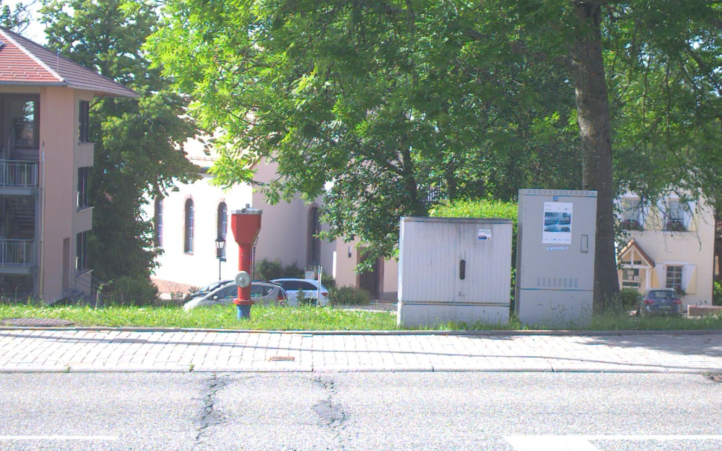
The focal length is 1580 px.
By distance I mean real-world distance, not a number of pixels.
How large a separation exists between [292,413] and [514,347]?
4.36 m

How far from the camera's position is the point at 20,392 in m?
11.9

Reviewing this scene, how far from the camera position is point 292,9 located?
15497mm

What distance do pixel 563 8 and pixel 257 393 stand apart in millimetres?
5517

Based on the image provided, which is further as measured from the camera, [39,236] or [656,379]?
[39,236]

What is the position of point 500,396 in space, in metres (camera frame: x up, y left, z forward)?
(-1.28, -1.06, 11.89)

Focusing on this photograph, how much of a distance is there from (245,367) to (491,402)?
2.60 meters

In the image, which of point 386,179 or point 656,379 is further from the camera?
point 386,179

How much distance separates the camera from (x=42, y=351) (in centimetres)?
1421

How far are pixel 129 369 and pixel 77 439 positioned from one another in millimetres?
3466

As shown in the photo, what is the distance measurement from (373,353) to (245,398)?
2.79 m

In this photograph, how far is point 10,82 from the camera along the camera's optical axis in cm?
6198

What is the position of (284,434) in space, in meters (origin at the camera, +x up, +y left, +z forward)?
(-1.33, 0.49, 10.04)

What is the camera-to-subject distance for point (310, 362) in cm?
1356

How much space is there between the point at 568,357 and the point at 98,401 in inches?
181

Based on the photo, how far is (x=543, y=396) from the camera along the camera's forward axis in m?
11.8

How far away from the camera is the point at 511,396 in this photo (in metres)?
11.8

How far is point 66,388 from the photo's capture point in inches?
477

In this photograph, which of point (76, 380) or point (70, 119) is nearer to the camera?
point (76, 380)

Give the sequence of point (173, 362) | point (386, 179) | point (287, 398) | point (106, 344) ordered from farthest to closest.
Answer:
point (386, 179)
point (106, 344)
point (173, 362)
point (287, 398)

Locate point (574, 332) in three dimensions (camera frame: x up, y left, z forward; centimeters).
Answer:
(-107, -215, 1580)

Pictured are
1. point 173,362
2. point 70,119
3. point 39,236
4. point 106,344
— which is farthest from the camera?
point 39,236

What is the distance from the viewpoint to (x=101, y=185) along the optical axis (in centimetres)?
7268
